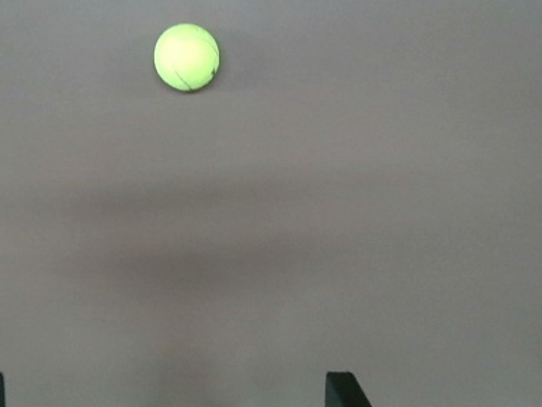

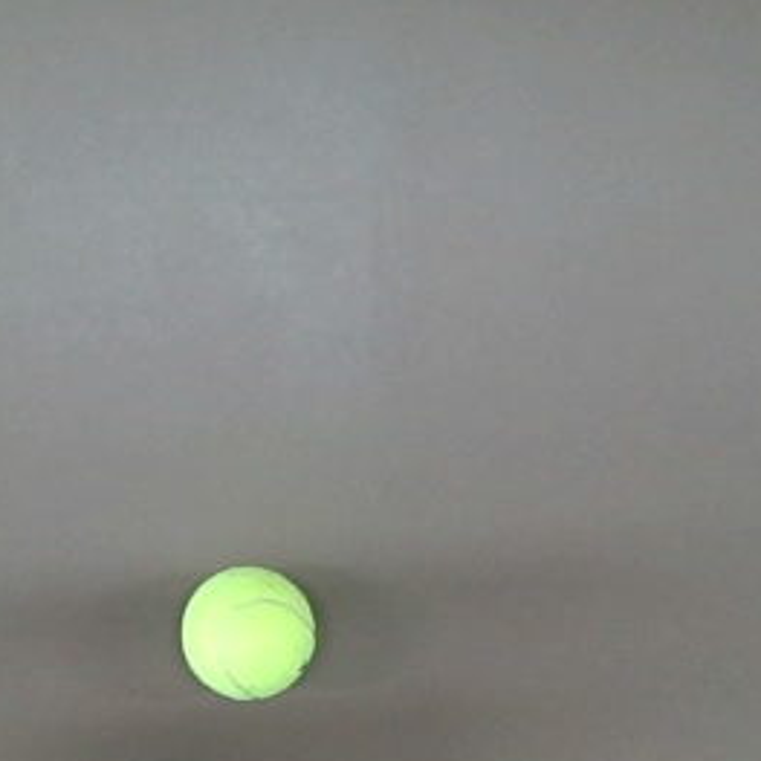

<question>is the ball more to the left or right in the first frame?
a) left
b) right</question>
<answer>a</answer>
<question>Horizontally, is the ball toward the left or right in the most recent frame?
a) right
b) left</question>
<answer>b</answer>
